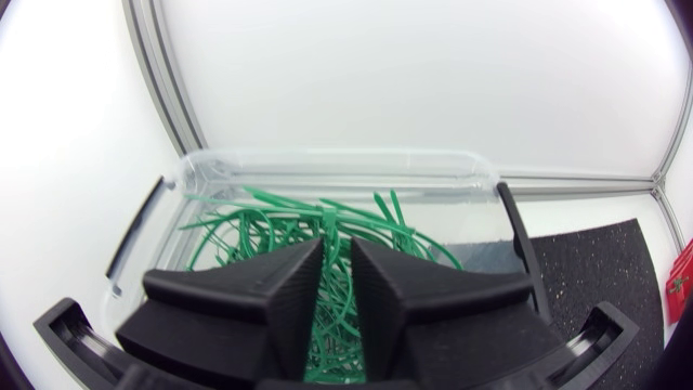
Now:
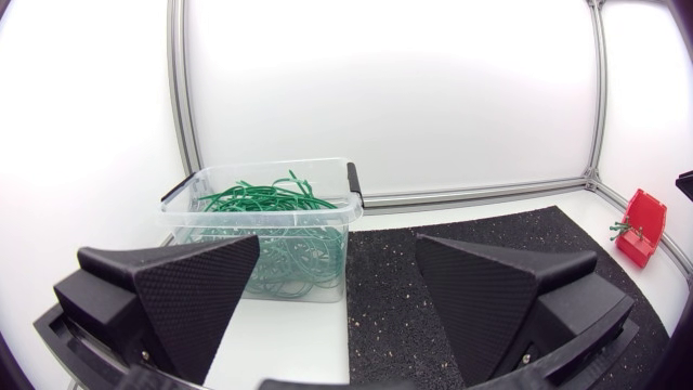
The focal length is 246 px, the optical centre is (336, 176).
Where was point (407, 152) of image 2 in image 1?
[525, 120]
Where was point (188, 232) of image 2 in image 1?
hidden
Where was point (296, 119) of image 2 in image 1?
[360, 44]
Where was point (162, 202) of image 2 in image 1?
[113, 285]
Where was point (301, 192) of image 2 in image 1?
[382, 215]
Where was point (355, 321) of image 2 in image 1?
out of view
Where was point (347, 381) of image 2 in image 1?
out of view
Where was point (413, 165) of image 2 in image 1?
[525, 138]
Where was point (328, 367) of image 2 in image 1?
out of view
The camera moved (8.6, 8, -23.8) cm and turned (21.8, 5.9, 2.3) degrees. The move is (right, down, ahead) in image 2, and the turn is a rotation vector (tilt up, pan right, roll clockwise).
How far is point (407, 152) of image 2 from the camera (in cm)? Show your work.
Match in image 1: (525, 120)
Lens distortion: too large to triangulate
Depth by eye ~ 56.6 cm
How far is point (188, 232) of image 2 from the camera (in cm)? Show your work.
Match in image 1: hidden, so can't triangulate
Depth by eye ~ 28.2 cm
